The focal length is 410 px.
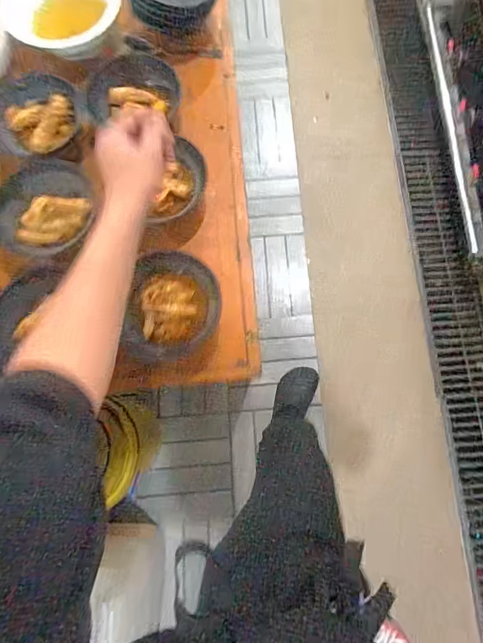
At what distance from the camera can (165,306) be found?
665 mm

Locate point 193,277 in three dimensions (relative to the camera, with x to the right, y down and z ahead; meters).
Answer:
(-0.077, -0.073, 0.669)

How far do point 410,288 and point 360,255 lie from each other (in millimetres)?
210

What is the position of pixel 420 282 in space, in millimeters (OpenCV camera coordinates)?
(650, -143, 1423)

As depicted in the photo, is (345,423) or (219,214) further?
(345,423)

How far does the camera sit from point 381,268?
138.2cm

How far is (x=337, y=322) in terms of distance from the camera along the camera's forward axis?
1.409m

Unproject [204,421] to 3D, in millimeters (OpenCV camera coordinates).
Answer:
(-117, 322, 1390)

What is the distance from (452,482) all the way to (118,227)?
132.3 cm

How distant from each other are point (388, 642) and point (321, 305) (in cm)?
99.6

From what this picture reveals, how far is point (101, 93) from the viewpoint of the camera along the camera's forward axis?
0.795 m

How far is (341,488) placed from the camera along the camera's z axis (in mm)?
1292

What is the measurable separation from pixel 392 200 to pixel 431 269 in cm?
30.5

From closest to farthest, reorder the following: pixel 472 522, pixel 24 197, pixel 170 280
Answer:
pixel 170 280
pixel 24 197
pixel 472 522

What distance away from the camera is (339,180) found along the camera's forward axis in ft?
5.093

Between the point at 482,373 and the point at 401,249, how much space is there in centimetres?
49.5

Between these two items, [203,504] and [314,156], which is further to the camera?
[314,156]

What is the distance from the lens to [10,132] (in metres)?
0.753

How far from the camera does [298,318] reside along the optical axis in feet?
4.695

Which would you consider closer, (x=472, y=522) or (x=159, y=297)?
(x=159, y=297)

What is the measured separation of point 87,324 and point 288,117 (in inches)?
60.74

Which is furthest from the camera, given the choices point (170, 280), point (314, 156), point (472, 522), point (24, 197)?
point (314, 156)

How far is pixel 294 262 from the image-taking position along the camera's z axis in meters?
1.439
